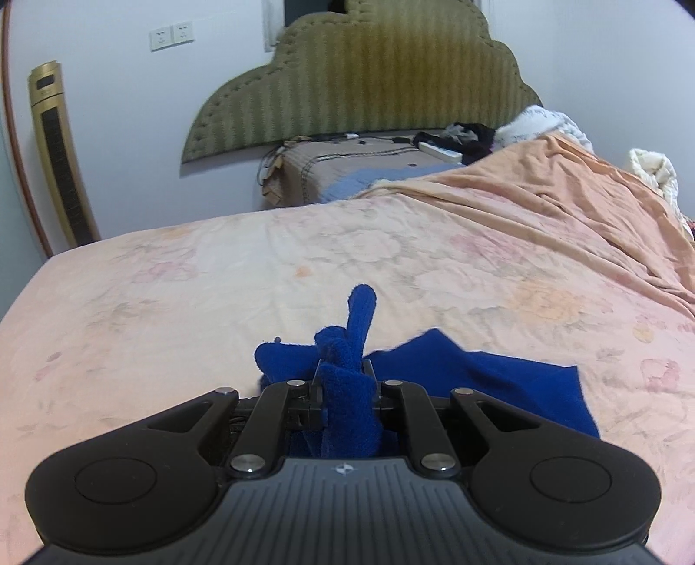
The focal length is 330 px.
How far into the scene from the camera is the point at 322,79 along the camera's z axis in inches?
43.49

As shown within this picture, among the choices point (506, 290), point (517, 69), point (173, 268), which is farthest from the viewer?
point (517, 69)

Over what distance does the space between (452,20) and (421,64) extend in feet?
1.145

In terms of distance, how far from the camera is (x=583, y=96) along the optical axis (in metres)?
1.454

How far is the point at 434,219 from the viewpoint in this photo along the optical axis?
505 millimetres

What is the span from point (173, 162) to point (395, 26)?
1.105 m

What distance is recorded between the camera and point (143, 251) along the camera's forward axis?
1.490 ft

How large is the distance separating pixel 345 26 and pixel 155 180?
0.986 m

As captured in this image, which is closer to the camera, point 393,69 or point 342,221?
point 342,221

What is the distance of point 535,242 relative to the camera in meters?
0.430

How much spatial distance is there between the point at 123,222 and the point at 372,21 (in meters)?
1.349

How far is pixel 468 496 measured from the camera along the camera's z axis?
0.050 m

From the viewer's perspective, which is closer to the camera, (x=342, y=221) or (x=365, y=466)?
(x=365, y=466)

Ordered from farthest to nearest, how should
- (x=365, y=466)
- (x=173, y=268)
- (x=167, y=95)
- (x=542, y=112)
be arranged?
(x=167, y=95), (x=542, y=112), (x=173, y=268), (x=365, y=466)

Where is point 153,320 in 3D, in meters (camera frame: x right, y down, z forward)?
(-0.219, 0.036, 0.327)

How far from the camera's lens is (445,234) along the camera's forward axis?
18.22 inches

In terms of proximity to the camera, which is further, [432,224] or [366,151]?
[366,151]

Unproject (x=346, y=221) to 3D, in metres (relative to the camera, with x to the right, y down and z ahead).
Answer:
(0.004, -0.107, 0.505)

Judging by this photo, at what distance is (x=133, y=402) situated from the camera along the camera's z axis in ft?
0.783

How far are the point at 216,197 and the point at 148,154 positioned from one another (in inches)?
13.83

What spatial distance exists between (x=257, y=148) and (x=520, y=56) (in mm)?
1686

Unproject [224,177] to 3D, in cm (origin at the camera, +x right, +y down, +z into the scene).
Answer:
(-48.6, -45.7, 120.6)

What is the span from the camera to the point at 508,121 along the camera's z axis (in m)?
1.574
